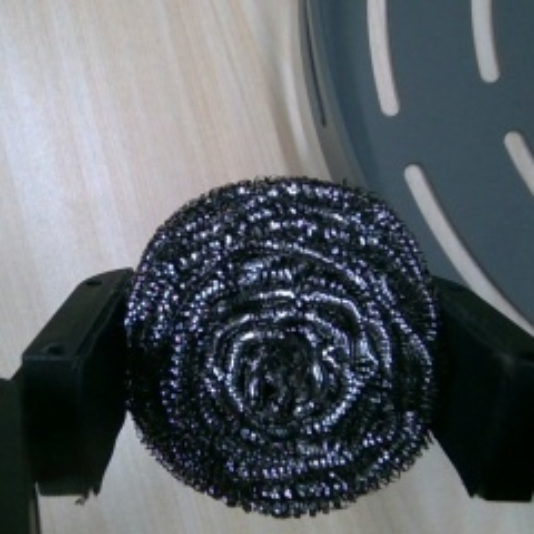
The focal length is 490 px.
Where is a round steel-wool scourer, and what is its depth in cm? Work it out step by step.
Location: (283, 319)
Endpoints: (132, 347), (432, 347)
Apparent size = 432 - 132 = 300 px
Physical size ≈ 5.0 cm
Depth = focal length × physical size / apparent size = 490 × 5.0 / 300 = 8.2 cm
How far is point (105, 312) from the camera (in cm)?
8.2
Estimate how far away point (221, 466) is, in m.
0.080
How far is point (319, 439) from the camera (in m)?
0.078
